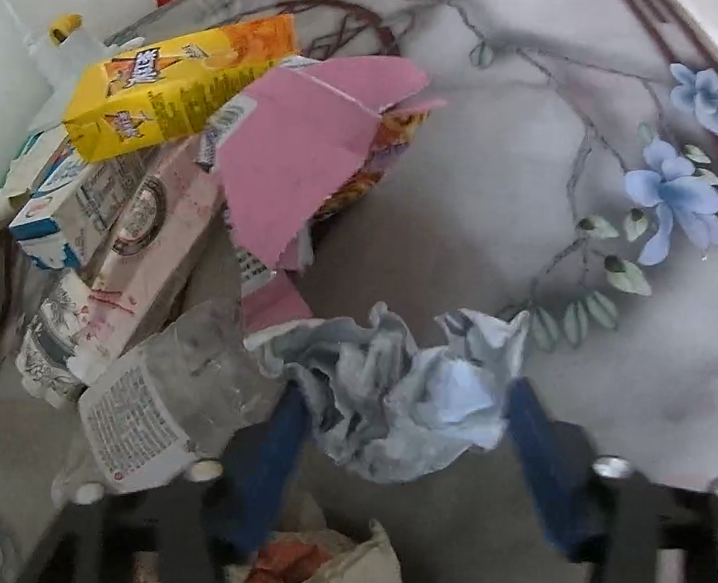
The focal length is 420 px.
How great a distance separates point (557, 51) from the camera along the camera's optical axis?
21.8cm

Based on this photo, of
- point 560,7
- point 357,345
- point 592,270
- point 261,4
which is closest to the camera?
point 357,345

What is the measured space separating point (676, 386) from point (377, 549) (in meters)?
0.124

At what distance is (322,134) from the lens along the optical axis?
5.02 inches

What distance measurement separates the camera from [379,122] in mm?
127

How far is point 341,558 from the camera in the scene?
9.4 centimetres

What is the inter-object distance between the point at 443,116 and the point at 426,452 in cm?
18.5

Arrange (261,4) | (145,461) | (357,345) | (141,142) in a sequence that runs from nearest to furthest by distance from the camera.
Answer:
(357,345)
(145,461)
(141,142)
(261,4)

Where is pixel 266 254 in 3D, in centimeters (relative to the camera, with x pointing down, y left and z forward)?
(-1.1, 2.7, 12.3)

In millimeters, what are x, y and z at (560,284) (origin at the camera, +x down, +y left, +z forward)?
(-3, -83, 160)

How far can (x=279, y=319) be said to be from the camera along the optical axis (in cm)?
15.4

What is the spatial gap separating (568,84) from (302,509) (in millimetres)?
261

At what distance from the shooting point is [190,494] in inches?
2.70

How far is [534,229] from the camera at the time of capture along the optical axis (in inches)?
6.88

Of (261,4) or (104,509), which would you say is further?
(261,4)

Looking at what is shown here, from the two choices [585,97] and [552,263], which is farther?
[585,97]

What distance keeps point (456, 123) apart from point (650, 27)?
0.179 meters

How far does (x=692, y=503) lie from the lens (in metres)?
0.055

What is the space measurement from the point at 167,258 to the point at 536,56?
25.1cm

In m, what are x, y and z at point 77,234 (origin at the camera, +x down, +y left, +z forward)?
(-0.029, 0.154, 0.190)

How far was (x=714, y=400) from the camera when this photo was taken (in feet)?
0.383

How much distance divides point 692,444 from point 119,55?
1.097 ft
